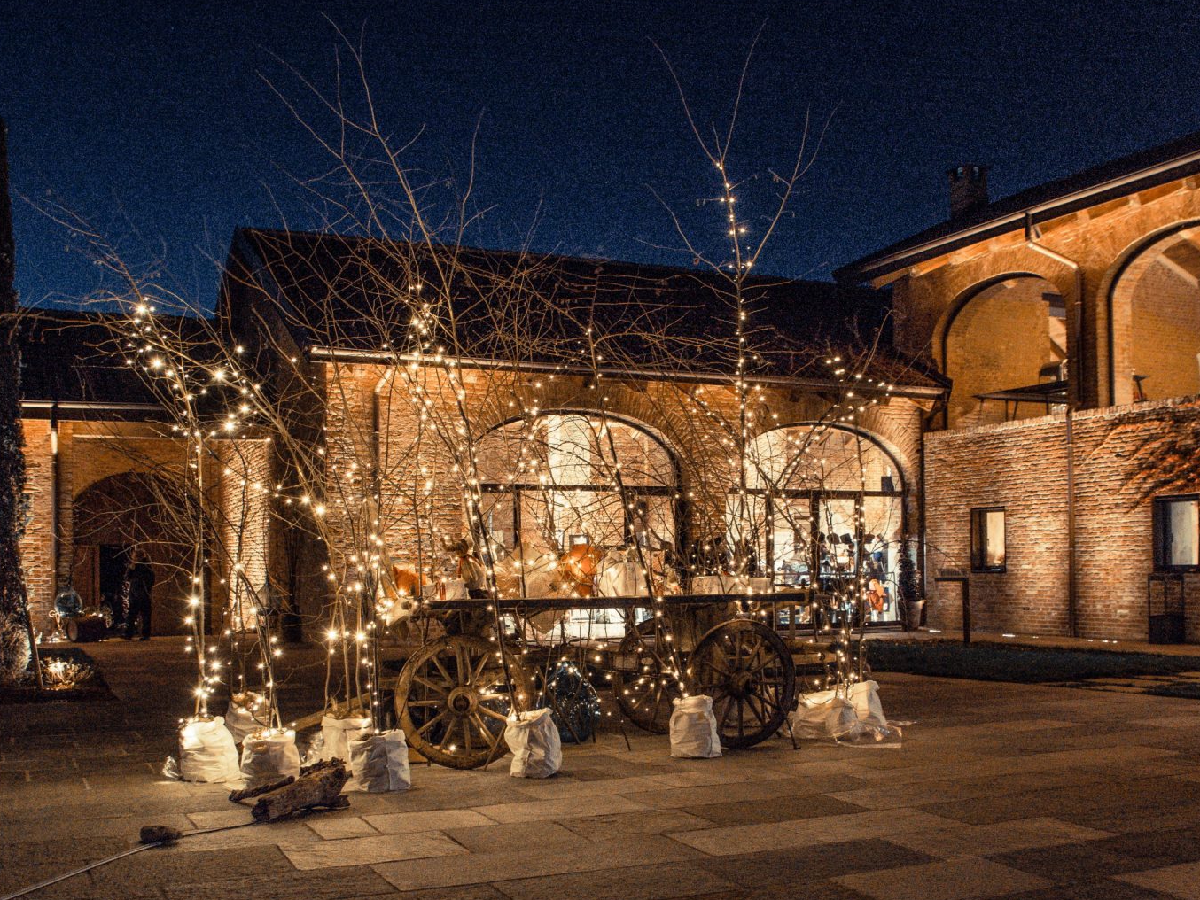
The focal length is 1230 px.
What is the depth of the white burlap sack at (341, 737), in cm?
639.8
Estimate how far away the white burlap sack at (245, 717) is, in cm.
684.0
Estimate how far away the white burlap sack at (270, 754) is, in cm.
584.8
